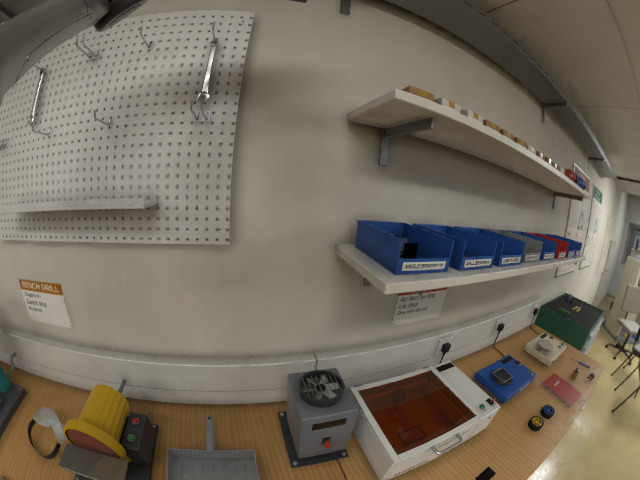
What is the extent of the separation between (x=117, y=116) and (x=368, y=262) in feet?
2.328

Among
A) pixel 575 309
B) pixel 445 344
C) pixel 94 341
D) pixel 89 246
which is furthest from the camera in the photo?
pixel 575 309

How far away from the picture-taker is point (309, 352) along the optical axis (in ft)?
2.523

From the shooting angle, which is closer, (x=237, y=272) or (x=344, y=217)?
(x=237, y=272)

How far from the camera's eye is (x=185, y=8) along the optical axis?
0.404m

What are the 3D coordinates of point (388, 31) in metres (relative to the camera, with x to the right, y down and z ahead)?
(0.213, -0.647, 0.576)

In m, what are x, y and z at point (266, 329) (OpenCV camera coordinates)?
(-0.158, 0.264, 0.703)

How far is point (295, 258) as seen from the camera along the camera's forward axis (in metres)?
0.675

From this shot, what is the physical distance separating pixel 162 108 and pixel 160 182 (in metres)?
0.180

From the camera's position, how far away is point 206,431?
0.518 m

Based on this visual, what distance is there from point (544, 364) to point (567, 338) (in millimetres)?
536

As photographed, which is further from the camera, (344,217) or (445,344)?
(445,344)

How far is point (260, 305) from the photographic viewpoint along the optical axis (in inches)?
26.73

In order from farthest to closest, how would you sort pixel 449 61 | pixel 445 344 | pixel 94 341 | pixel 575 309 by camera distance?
pixel 575 309
pixel 445 344
pixel 449 61
pixel 94 341

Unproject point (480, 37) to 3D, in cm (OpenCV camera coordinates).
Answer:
(58.4, -73.7, 57.3)

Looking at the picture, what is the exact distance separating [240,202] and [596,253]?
396.1cm

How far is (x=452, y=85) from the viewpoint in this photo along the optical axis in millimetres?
682

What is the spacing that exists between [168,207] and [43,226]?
442 mm

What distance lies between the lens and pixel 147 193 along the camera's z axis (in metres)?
0.499

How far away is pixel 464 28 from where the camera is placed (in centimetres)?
55.8

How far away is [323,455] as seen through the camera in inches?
21.20

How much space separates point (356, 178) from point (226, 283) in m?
0.450

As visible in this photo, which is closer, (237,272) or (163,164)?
(163,164)
